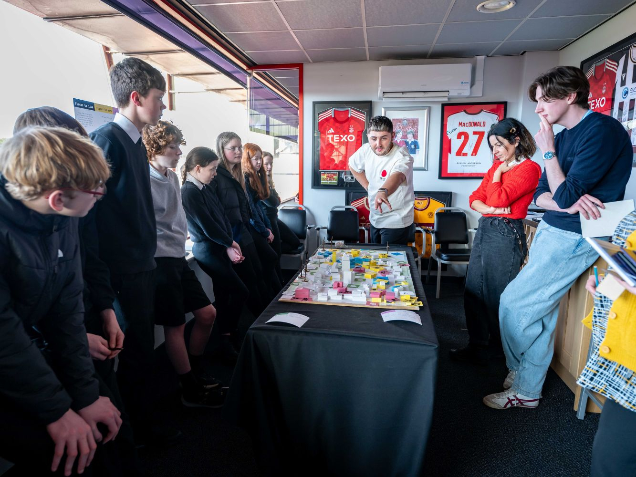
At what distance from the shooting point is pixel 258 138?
15.7 feet

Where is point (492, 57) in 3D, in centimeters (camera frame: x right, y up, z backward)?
(194, 202, -409)

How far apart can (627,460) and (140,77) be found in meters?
2.03

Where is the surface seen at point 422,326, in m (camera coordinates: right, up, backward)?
(0.39, -0.33, -1.38)

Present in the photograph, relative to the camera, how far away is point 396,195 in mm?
2920

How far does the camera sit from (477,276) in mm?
2361

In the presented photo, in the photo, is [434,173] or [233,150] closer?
[233,150]

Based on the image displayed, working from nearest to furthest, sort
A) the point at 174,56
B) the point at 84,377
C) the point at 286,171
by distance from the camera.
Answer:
the point at 84,377, the point at 174,56, the point at 286,171

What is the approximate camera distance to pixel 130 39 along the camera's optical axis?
3012mm

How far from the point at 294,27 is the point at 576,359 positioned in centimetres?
331

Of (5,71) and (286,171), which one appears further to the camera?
(286,171)

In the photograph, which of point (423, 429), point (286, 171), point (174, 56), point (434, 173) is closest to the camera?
point (423, 429)

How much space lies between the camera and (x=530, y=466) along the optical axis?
1.63m

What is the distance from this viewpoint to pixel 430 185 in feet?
14.5

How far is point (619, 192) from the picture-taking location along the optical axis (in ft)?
5.33

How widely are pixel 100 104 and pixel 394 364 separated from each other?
213cm

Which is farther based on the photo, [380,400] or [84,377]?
[380,400]

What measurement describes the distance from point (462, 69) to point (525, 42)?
24.0 inches

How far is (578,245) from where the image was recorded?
5.61ft

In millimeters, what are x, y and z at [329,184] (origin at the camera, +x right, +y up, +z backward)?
(142, 670, -4547)

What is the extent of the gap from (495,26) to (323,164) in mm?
2196

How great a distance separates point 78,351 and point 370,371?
36.0 inches

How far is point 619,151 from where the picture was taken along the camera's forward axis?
1574 millimetres
